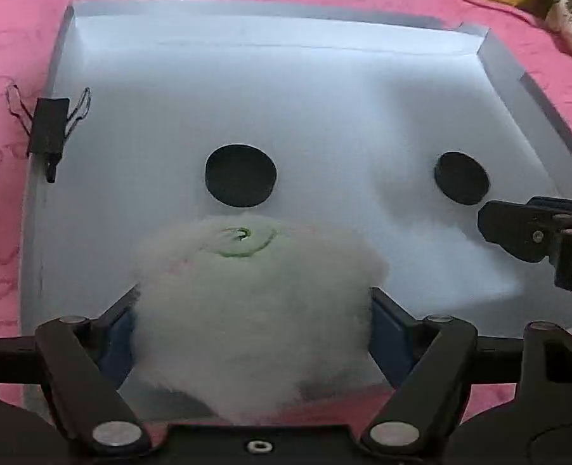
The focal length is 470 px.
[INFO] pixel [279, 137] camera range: 24.0 cm
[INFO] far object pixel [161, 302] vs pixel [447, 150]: pixel [447, 150]
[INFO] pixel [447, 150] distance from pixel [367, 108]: 5.3 cm
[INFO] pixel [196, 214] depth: 20.4 cm
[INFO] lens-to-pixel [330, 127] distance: 25.2 cm
